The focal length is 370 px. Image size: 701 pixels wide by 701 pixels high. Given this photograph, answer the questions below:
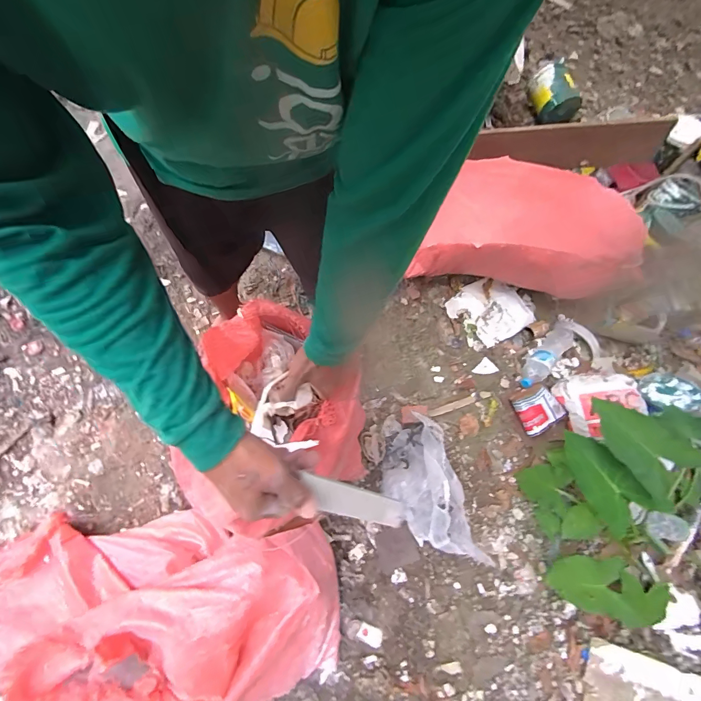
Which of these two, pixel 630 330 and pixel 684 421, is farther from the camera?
pixel 630 330

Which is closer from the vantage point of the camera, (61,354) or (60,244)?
(60,244)

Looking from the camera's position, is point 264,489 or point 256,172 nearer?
point 264,489

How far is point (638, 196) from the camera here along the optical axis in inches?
57.47

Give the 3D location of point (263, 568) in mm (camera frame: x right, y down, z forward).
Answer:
(-190, 478, 805)

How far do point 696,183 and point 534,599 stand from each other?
150.8 cm

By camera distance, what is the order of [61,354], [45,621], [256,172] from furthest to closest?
1. [61,354]
2. [45,621]
3. [256,172]

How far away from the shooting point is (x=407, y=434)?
45.51 inches

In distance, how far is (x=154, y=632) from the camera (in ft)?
2.391

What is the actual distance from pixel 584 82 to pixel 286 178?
7.360ft

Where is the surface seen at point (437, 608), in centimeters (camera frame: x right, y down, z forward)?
(24.3, 72.0, 102.5)

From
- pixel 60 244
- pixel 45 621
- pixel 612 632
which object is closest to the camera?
pixel 60 244

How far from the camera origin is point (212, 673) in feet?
2.402

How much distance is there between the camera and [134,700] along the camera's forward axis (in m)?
0.759

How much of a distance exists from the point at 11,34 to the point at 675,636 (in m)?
1.623

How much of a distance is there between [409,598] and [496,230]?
108.9cm

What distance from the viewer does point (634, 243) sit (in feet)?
3.587

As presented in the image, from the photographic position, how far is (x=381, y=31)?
19.0cm

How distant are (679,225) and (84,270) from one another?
1794 mm

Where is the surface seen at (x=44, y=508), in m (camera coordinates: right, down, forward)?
(-0.861, 0.444, 1.032)

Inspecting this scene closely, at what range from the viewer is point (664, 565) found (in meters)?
1.010

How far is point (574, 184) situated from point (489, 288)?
0.408 metres

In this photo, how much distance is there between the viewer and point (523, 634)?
100.9cm
